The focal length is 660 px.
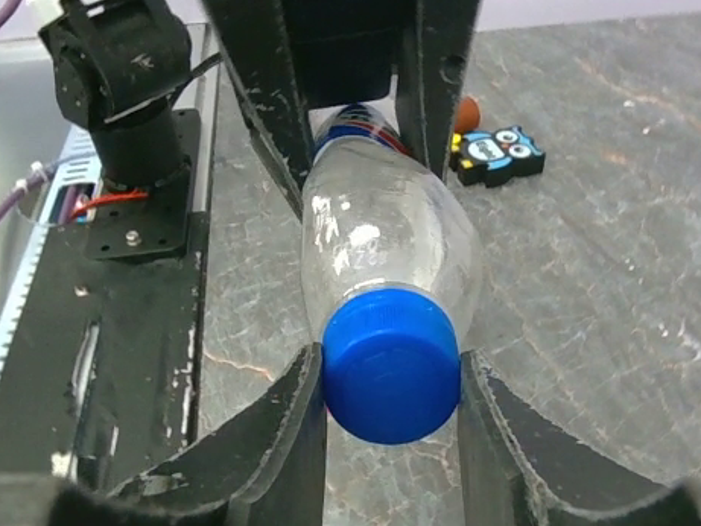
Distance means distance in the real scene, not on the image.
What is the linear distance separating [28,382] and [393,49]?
0.30 metres

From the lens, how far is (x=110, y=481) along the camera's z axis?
1.153 ft

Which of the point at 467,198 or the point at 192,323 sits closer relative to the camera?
the point at 192,323

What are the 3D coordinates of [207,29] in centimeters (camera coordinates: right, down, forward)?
(-15.8, -26.0, 75.7)

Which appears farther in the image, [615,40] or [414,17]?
[615,40]

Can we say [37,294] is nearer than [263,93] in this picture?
No

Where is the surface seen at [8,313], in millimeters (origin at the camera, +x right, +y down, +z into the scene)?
(-223, 34, 447)

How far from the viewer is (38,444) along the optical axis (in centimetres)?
36.8

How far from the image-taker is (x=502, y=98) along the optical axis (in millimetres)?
620

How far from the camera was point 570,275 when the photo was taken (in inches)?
17.20

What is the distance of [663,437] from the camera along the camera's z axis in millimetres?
342

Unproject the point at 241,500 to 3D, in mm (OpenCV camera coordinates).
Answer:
(-11, 24, 68)

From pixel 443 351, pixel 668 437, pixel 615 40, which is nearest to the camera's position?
pixel 443 351

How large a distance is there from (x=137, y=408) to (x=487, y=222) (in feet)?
0.89

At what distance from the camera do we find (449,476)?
337mm

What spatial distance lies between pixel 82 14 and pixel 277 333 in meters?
0.23

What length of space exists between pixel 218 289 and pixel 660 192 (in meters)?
0.34

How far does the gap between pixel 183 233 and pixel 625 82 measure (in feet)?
1.45

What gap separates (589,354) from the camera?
0.39 meters

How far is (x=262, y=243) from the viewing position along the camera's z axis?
0.49 metres

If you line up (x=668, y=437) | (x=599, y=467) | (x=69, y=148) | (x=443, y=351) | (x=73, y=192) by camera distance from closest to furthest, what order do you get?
(x=599, y=467)
(x=443, y=351)
(x=668, y=437)
(x=73, y=192)
(x=69, y=148)

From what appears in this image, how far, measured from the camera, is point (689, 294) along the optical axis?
1.369 ft

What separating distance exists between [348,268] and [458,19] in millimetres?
92
